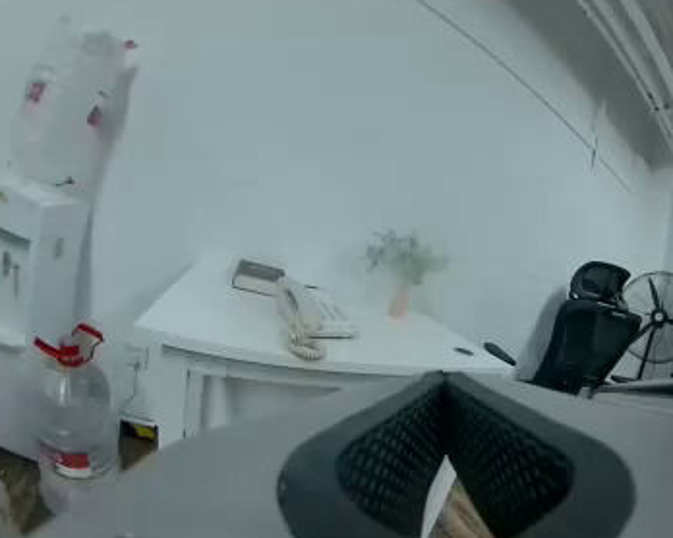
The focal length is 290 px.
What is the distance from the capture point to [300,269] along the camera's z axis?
45.27 inches

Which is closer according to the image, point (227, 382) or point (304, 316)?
point (304, 316)

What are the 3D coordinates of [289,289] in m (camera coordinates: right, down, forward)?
(-0.116, 0.050, 0.753)

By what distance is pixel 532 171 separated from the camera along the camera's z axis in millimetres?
1352

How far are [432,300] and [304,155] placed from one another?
845mm

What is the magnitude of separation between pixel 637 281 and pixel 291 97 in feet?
9.400

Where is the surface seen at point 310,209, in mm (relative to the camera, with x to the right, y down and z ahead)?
(-102, -218, 1117)

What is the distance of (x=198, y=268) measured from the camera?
97.2 centimetres

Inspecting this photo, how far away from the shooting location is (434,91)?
113.3 centimetres

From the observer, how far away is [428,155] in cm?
118.7

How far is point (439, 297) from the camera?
132.9cm

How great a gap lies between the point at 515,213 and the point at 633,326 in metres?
0.850

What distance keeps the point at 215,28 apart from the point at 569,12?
2449 mm

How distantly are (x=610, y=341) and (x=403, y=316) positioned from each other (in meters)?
0.948

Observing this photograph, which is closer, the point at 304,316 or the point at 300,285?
the point at 304,316

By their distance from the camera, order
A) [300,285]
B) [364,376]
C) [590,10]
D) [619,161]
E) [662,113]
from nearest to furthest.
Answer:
1. [364,376]
2. [300,285]
3. [590,10]
4. [662,113]
5. [619,161]

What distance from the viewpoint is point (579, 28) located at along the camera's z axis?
1.270 meters

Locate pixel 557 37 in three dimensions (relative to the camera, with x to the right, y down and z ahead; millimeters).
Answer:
(1428, -1628, 1240)

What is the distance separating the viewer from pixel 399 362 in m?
0.652

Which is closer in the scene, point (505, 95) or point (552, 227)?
point (505, 95)

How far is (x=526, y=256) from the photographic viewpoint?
56.86 inches

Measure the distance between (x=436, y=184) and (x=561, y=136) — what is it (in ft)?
3.617

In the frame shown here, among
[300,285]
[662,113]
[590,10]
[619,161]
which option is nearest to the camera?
[300,285]
